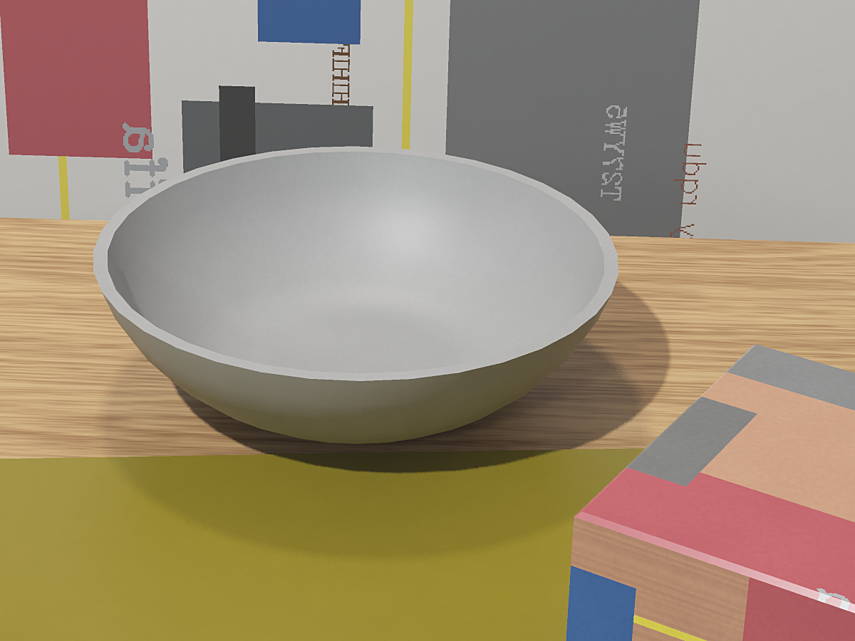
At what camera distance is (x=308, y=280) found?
54.2 cm

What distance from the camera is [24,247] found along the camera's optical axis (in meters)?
0.573

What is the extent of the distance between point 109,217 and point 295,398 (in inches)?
16.73

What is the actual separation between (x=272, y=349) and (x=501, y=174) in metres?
0.068

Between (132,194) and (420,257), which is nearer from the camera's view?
(420,257)

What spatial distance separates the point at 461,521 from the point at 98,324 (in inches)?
4.59

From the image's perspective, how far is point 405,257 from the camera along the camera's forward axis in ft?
1.788

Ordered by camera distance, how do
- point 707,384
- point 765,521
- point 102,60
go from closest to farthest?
point 765,521 → point 707,384 → point 102,60

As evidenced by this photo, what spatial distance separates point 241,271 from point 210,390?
0.241 ft

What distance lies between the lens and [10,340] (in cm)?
53.1

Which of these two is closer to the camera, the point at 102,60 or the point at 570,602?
the point at 570,602

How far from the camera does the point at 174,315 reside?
0.516m

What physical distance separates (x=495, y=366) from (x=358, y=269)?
93mm

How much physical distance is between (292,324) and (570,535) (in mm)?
99

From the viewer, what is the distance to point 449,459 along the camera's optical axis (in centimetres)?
48.8

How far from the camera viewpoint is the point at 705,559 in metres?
0.328

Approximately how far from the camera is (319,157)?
547 millimetres

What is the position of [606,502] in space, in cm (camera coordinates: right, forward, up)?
(2.6, 34.0, -2.7)

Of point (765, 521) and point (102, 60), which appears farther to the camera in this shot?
point (102, 60)

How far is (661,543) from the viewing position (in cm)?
33.1

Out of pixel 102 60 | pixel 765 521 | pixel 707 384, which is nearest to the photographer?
pixel 765 521

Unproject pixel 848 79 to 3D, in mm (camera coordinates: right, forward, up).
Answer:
(152, 838, 87)

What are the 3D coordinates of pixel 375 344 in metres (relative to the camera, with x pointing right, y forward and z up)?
(-0.012, 0.523, -0.005)
